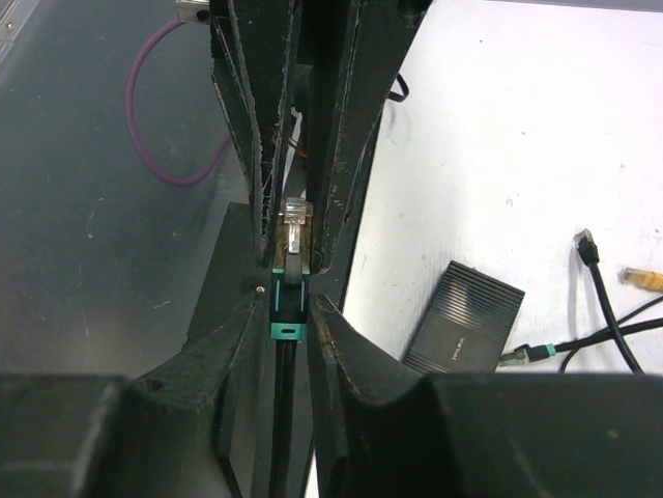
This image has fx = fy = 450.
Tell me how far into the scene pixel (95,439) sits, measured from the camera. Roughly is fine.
1 inch.
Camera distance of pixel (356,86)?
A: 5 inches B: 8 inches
A: 5 inches
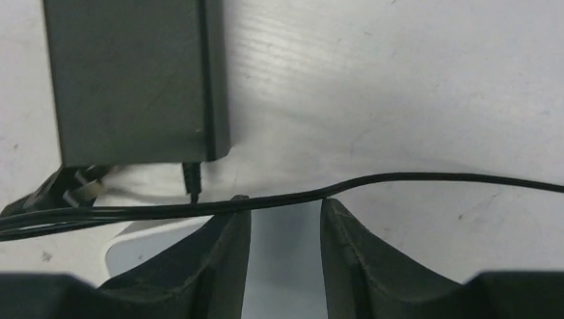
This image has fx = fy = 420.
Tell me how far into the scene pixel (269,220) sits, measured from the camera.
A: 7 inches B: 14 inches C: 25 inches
A: 7 inches
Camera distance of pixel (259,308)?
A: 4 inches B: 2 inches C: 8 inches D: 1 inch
C: 8 inches
